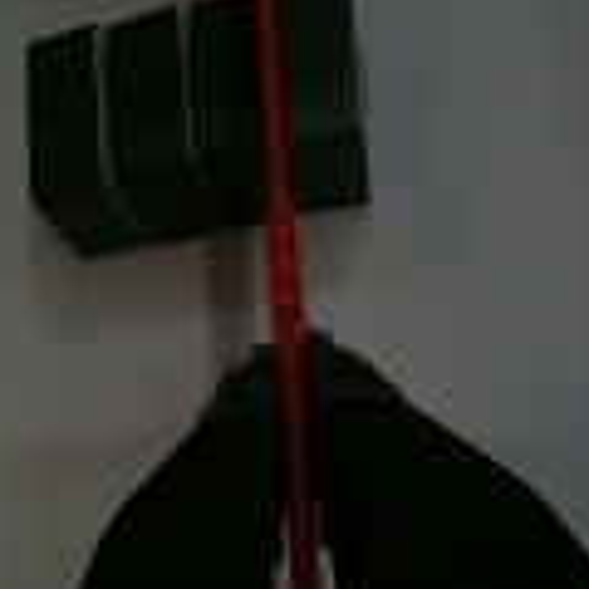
- Tell me if the roll at (198, 115) is beyond 15 inches from the camera.
- nope
- Which of the spot at pixel (488, 493) or the spot at pixel (331, 316) is the shorter distance from the camera?
- It looks like the spot at pixel (488, 493) is nearer.
- Estimate the distance from the camera to the spot at pixel (581, 498). (in inches) No need to be exact.
- 8 inches.
- Work out how far the spot at pixel (22, 404) is from the camera's viewpoint. (in inches) No need to be exact.
- It's about 9 inches away.
- How far does the spot at pixel (517, 154) lie from the point of view of this shot? (in inches) No need to be exact.
- 10 inches.
- Give me the depth of the spot at pixel (56, 341). (in inches) No need to be exact.
- Roughly 10 inches from the viewpoint.
- Determine whether the spot at pixel (454, 272) is located at a distance greater than 20 inches from the camera.
- nope
- Next, the distance between the roll at (198, 115) and the spot at pixel (454, 272). (in inches) No need to be exact.
- approx 3 inches
